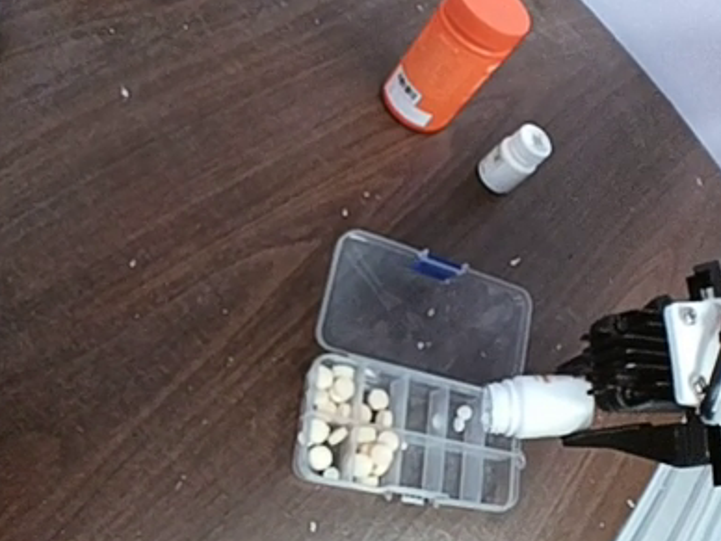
Compute the depth of pixel (181, 248) in camera coordinates. Roughly is fine. -> About 322 mm
Tell me the distance from the viewpoint to pixel (688, 532). Roughly is fine. -> About 391 mm
Please tell me the depth of pixel (157, 39) as seen from the camera. Roughly is fine. -> About 374 mm
Estimate how far pixel (181, 248) lies from pixel (688, 532) in the physical scene. Roughly is fine. -> About 400 mm
Could you check which is nearer to the camera, pixel (668, 186) or pixel (417, 300)? -> Pixel (417, 300)
Depth to pixel (539, 64), please. Roughly is fine. -> About 537 mm
Depth of pixel (274, 263) from the viewer? Roughly is fine. -> About 342 mm
